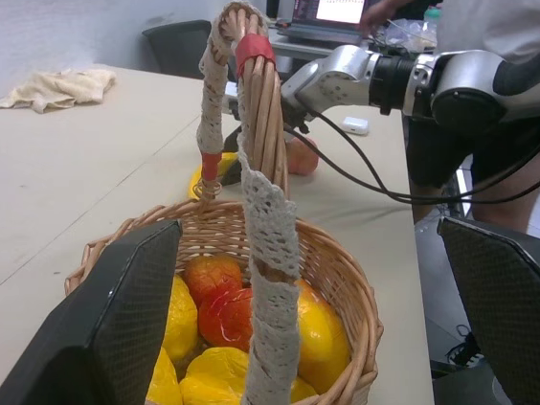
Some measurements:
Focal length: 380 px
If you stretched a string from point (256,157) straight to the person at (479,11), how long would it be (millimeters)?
952 mm
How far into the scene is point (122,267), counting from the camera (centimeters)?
6.8 cm
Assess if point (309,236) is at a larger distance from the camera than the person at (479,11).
nope
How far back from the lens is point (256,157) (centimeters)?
11.2 cm
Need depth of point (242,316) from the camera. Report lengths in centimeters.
24.5 cm
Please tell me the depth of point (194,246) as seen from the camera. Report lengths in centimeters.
32.3 cm
